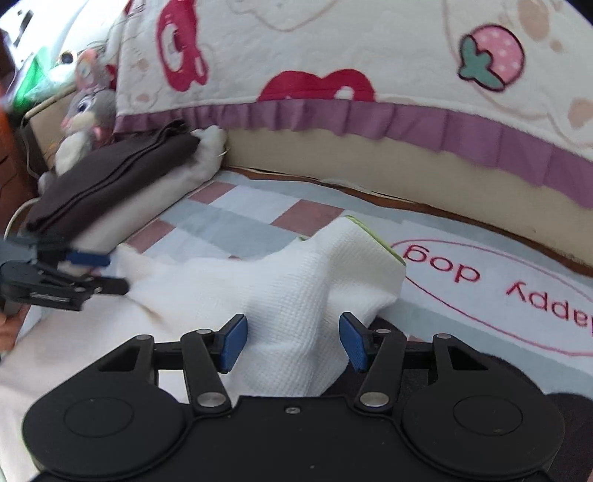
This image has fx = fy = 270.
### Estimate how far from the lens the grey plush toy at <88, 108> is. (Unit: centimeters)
52.6 centimeters

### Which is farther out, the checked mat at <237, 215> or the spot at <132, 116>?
The spot at <132, 116>

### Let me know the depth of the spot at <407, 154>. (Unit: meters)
0.281 meters

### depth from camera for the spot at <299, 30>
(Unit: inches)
9.9 inches

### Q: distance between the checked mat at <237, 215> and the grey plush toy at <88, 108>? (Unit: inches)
24.5 inches

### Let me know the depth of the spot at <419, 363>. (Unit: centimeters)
8.4 centimeters

